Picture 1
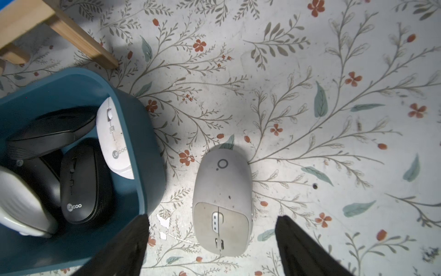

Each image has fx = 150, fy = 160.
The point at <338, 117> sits 16.2 centimetres from the camera.
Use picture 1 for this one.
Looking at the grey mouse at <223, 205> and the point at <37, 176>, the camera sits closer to the grey mouse at <223, 205>.
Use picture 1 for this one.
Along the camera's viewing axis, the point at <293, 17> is 16.6 centimetres out.
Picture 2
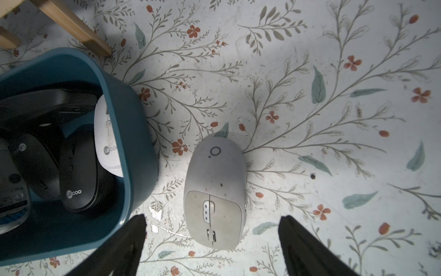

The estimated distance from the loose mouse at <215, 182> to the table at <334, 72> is 15.5 centimetres.
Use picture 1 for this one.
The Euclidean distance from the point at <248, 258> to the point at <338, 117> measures 18.0 centimetres.
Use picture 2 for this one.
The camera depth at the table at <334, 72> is 15.4 centimetres.
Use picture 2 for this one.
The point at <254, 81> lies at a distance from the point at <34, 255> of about 26.7 centimetres.
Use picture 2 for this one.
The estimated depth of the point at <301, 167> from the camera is 16.1 centimetres.
